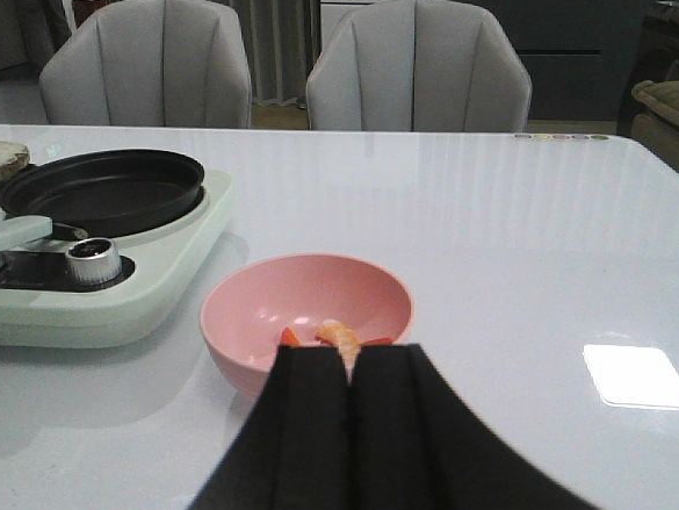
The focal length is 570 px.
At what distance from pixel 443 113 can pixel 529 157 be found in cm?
51.1

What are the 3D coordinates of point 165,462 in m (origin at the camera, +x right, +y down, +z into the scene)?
(-0.096, 0.114, 0.322)

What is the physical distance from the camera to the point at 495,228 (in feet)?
1.901

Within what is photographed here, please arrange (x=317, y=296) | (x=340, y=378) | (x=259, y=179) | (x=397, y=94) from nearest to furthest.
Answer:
1. (x=340, y=378)
2. (x=317, y=296)
3. (x=259, y=179)
4. (x=397, y=94)

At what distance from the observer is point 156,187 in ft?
1.705

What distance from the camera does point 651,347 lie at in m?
0.408

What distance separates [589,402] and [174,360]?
0.270 metres

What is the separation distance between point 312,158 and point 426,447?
0.712 metres

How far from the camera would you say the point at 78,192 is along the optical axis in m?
0.517

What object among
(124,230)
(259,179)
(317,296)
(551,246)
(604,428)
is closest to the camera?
(604,428)

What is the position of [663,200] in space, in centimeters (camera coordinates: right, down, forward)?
(35.9, -6.1, 63.8)

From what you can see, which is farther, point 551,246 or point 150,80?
point 150,80

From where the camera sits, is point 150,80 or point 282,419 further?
point 150,80

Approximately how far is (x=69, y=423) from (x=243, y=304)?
123 mm

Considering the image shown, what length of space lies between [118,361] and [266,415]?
0.338m

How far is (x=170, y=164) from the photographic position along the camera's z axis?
53.2cm

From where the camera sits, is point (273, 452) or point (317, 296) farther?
point (317, 296)

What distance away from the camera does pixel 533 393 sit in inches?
14.48

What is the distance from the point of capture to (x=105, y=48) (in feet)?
4.209

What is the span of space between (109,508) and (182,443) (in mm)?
50

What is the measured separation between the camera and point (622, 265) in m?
0.510

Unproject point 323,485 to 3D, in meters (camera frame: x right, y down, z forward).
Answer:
(-0.002, 0.030, 0.077)

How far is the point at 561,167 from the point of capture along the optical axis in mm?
731
